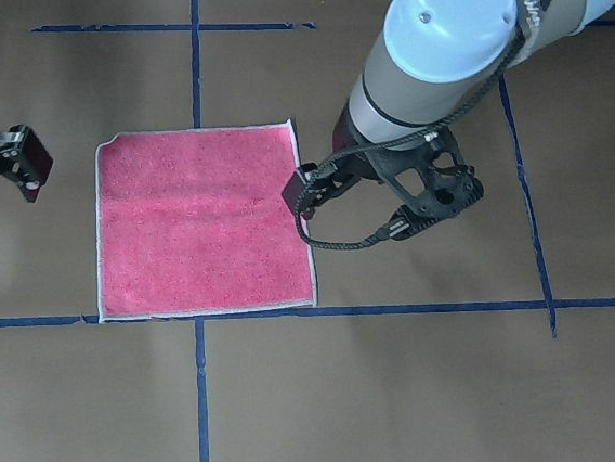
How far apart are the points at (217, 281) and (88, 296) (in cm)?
14.6
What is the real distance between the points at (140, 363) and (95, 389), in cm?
5.4
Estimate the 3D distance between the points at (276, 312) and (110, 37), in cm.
42.8
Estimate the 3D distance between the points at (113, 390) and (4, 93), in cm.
40.6
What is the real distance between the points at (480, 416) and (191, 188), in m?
0.413
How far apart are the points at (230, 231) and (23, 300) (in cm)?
24.5
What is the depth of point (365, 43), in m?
1.003
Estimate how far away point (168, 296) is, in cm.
83.8
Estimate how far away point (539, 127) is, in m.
0.961
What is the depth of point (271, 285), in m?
0.847
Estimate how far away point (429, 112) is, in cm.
54.5
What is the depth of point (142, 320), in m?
0.830
